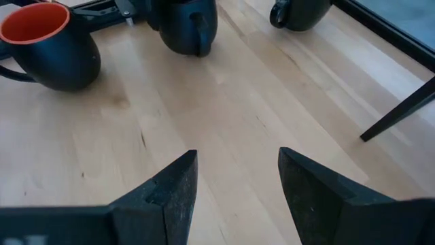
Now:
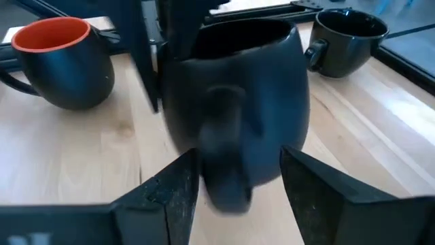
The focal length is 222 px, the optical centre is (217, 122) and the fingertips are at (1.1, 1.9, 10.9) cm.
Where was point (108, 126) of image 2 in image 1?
[105, 101]
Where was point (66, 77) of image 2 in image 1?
[57, 62]
